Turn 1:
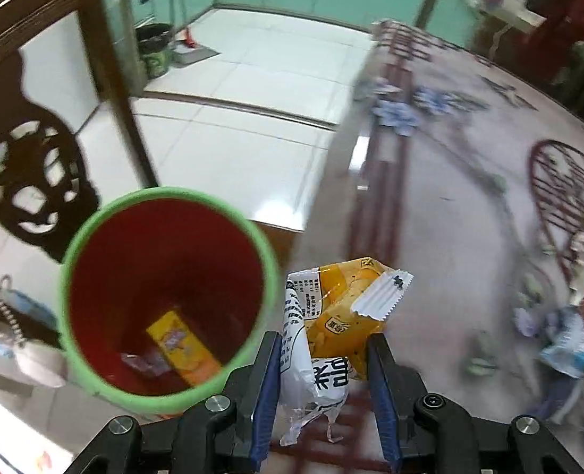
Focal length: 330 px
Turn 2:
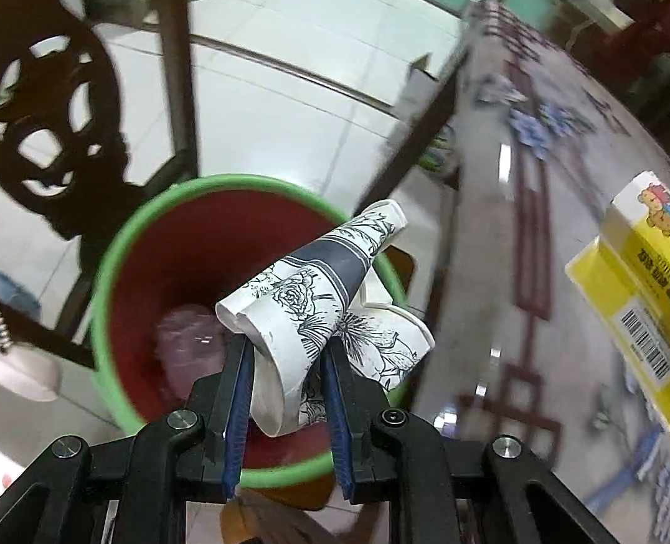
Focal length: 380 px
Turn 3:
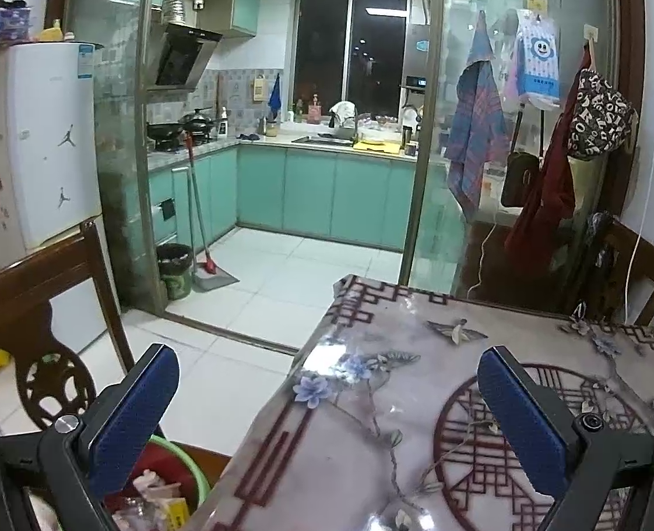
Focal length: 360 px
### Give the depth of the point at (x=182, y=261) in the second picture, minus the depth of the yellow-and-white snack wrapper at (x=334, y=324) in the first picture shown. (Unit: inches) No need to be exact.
10 inches

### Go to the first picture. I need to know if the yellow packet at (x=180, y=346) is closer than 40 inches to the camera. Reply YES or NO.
YES

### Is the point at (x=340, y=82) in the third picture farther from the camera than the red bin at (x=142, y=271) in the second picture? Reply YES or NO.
YES

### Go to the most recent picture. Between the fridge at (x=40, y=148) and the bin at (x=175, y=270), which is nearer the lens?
the fridge

